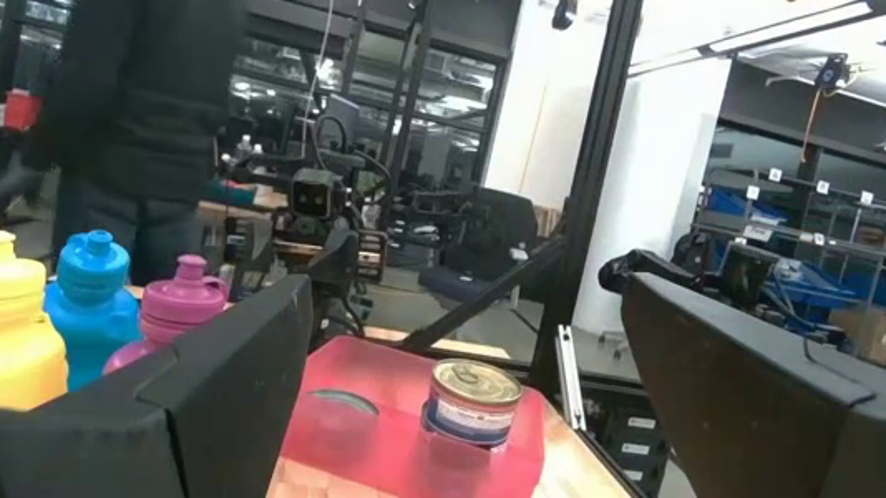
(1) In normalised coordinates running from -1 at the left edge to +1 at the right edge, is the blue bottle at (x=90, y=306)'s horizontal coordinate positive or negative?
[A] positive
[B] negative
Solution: [B] negative
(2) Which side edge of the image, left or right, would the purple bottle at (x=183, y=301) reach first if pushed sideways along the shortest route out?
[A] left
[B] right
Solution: [A] left
